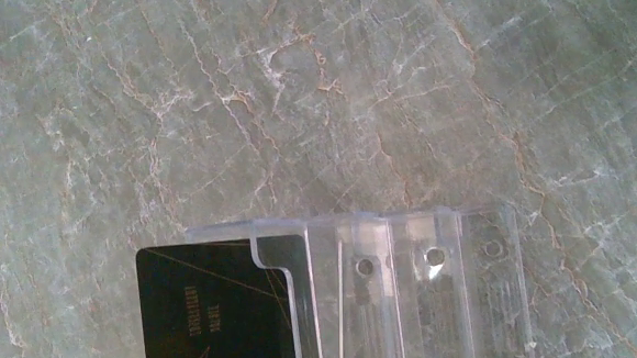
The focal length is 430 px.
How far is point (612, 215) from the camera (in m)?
0.184
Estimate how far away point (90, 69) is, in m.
0.268
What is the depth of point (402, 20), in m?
0.211
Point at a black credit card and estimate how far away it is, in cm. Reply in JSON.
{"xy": [215, 310], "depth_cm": 13.1}
